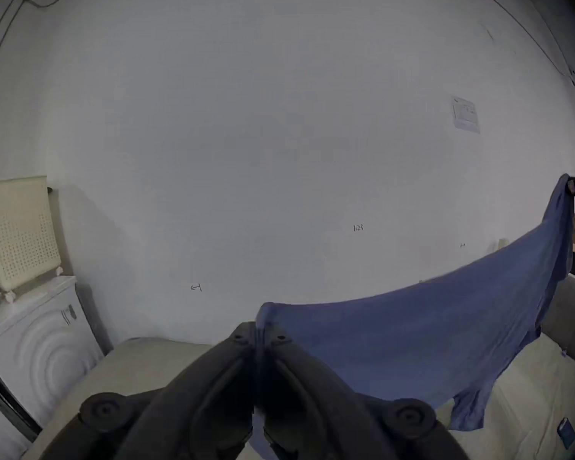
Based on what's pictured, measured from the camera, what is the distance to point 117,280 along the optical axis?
30.02 inches

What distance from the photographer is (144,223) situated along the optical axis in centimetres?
72.6

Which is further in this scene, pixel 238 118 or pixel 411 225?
pixel 411 225

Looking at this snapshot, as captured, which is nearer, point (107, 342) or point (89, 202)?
point (89, 202)

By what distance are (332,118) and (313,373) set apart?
0.801 metres

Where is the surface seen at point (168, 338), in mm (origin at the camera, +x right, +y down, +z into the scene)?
(-550, 521, 830)

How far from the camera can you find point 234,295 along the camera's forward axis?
810 mm

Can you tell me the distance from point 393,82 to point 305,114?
1.393 feet

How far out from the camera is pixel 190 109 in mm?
659

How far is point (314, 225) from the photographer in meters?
0.779

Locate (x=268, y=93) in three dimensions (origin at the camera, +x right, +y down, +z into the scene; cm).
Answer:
(-5.4, -49.0, 67.4)

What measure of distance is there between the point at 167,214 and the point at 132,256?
0.265 meters

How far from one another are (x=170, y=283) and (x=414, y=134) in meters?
1.178

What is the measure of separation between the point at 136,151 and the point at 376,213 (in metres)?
0.964

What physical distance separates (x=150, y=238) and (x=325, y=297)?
0.747 meters

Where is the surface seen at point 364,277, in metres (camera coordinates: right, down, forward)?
(0.316, 0.190, 0.836)

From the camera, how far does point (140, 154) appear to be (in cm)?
67.2

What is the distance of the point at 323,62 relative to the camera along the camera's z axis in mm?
661

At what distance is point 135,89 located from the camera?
2.003ft

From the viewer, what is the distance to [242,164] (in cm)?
71.8
